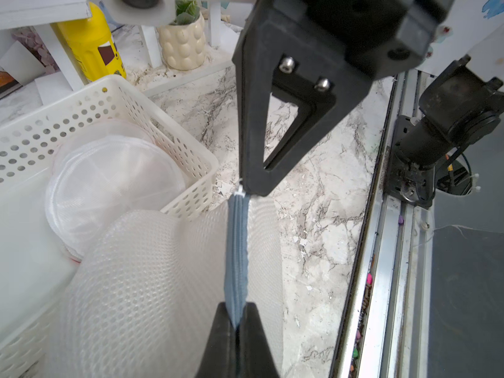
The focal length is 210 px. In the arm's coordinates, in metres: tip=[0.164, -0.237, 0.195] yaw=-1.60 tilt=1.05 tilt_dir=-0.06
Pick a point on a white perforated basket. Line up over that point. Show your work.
White perforated basket: at (1, 271)
Where the gripper would land: (226, 329)
Gap right in the picture ~ -0.283 m
Gap up in the picture ~ 0.059 m
Picture right, in the arm's axes = (cos(yaw), sin(yaw)) = (cos(-1.60), sin(-1.60)) = (-0.029, -1.000)
Picture up, in the arm's axes = (-sin(yaw), cos(yaw)) = (1.000, -0.029)
Move = gap right * picture right + gap up * picture up = -0.283 * (-0.029, -1.000) + 0.059 * (1.000, -0.029) = (0.067, 0.281) m
New position = tip + move = (0.164, -0.237) + (0.067, 0.281) = (0.231, 0.044) m
Distance to move = sqrt(0.067**2 + 0.281**2) = 0.289 m
Lined up already (within 0.02 m)? 0.289 >= 0.02, so no
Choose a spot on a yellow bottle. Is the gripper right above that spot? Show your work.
Yellow bottle: at (87, 34)
Where the gripper would land: (226, 329)
Gap right in the picture ~ -0.232 m
Gap up in the picture ~ 0.375 m
Picture right, in the arm's axes = (cos(yaw), sin(yaw)) = (cos(-1.60), sin(-1.60)) = (-0.029, -1.000)
Picture up, in the arm's axes = (-sin(yaw), cos(yaw)) = (1.000, -0.029)
Move = gap right * picture right + gap up * picture up = -0.232 * (-0.029, -1.000) + 0.375 * (1.000, -0.029) = (0.382, 0.221) m
New position = tip + move = (0.164, -0.237) + (0.382, 0.221) = (0.546, -0.016) m
Distance to move = sqrt(0.382**2 + 0.221**2) = 0.441 m
Lined up (within 0.02 m)? 0.441 >= 0.02, so no
